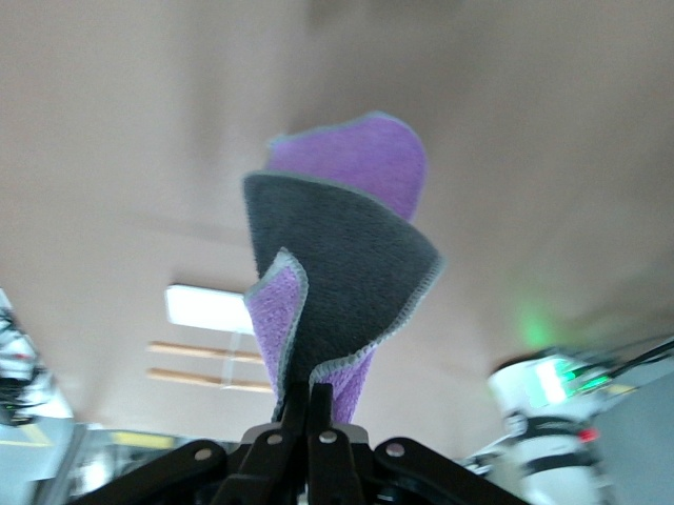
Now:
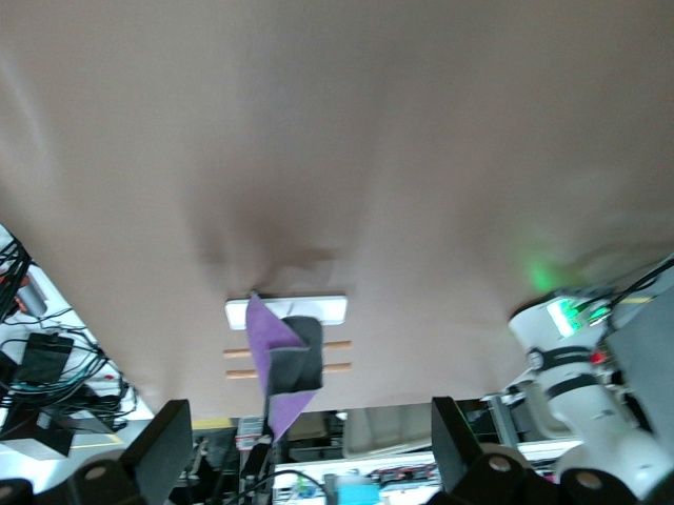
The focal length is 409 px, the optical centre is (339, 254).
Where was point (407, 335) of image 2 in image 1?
[374, 370]
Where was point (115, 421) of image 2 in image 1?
[17, 413]
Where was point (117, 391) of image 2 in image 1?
[28, 376]
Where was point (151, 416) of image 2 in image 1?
[69, 414]
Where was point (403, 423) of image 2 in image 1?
hidden
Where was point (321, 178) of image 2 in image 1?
hidden
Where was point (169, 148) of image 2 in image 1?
[120, 58]
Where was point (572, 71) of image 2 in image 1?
[630, 59]
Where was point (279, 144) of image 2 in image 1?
[259, 83]
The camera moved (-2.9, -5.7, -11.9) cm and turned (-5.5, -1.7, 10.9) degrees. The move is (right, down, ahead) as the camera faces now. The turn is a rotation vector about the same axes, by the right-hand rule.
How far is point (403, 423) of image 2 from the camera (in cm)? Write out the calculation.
Match in image 1: hidden, so can't triangulate
Depth ≈ 179.2 cm
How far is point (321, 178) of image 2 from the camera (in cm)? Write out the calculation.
Match in image 1: hidden, so can't triangulate
Depth ≈ 57.3 cm
